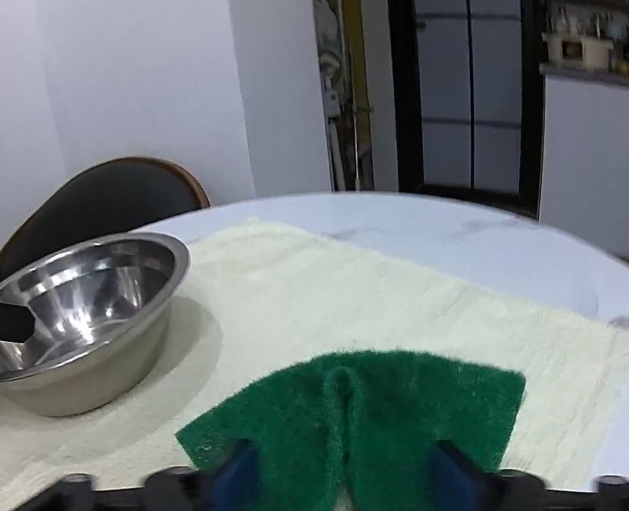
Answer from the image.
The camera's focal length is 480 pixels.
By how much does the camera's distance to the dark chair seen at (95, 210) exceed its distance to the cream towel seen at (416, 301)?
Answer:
435 millimeters
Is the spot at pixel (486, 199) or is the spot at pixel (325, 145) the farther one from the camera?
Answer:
the spot at pixel (486, 199)
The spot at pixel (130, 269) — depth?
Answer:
329 millimeters
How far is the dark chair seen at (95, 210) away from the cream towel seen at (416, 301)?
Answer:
632 millimeters
